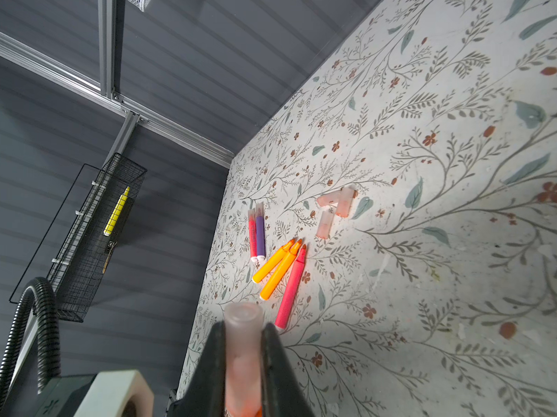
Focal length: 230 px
point (x=162, y=44) vs point (x=143, y=231) nearer camera - point (x=162, y=44)
viewer distance to point (x=62, y=167) - 58.2 cm
foreground pick, point (x=104, y=394) vs point (x=244, y=368) - point (x=244, y=368)
point (x=13, y=58) depth (from camera) - 55.8 cm
point (x=162, y=44) / point (x=266, y=133) distance - 34.3 cm
point (x=266, y=133) depth from viewpoint - 66.7 cm
direct distance point (x=13, y=58)–point (x=62, y=167) - 33.1 cm
